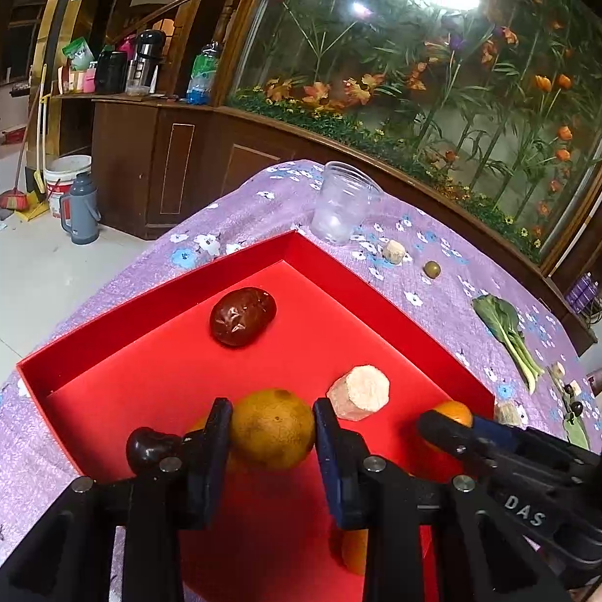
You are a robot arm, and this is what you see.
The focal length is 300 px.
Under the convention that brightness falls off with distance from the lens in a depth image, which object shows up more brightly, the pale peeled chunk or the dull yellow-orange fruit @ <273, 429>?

The dull yellow-orange fruit

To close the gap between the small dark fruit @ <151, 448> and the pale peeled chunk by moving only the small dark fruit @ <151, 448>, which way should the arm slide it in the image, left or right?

Right

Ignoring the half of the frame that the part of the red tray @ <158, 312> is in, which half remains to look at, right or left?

Right

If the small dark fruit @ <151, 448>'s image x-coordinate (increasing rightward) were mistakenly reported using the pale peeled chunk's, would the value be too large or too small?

Too large

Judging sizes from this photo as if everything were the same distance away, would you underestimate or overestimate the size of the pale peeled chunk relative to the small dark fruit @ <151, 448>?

Underestimate

